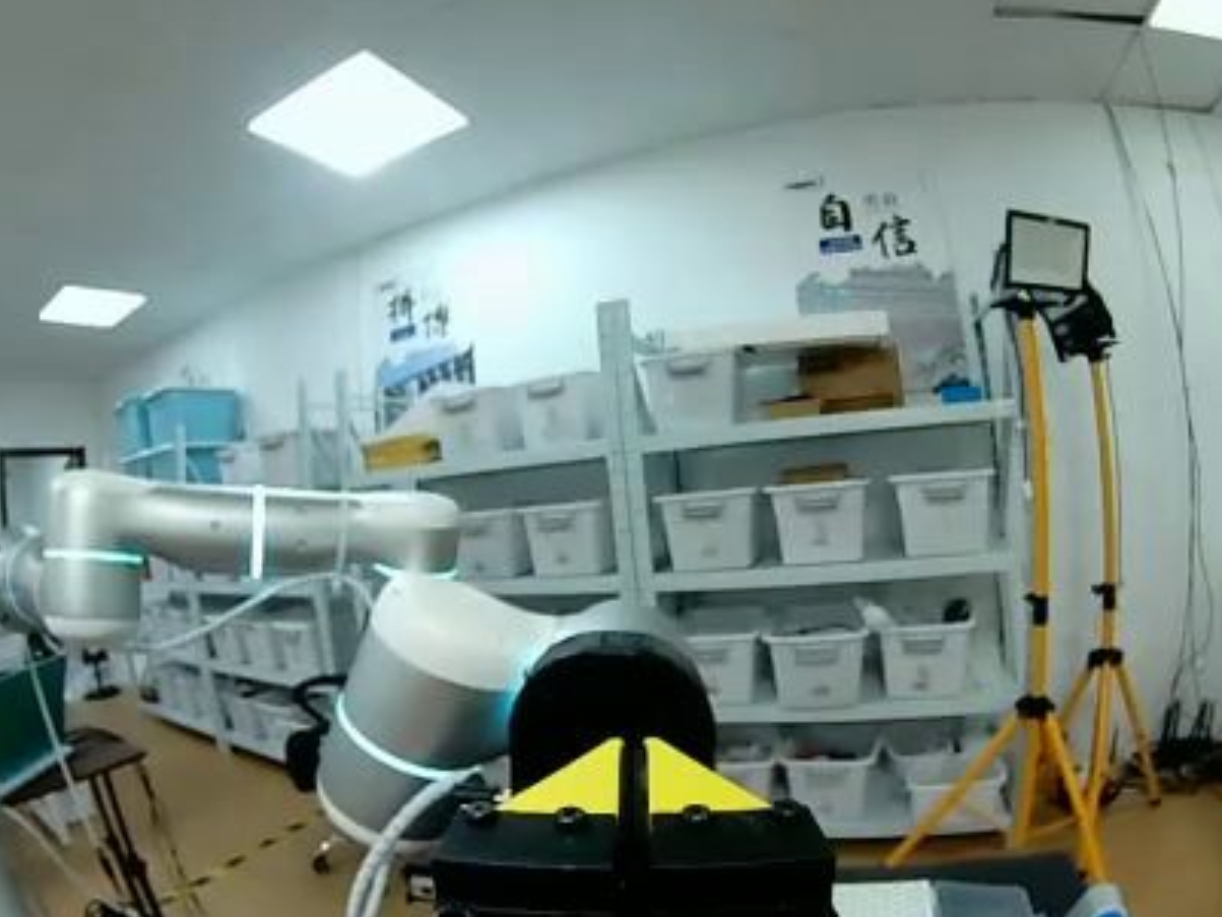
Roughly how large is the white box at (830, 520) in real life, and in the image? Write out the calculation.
Real size ≈ 24.2 cm
Edge pixels: (778, 520), (863, 520)
Apparent size = 863 - 778 = 85 px
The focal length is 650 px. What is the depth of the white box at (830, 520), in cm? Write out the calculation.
Depth = focal length · real size / apparent size = 650 · 24.2 / 85 = 185.1 cm
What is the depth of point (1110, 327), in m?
1.38
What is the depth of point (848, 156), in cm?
210.5
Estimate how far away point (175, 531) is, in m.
0.54
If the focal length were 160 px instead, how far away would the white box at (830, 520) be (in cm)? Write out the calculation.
Depth = focal length · real size / apparent size = 160 · 24.2 / 85 = 45.6 cm
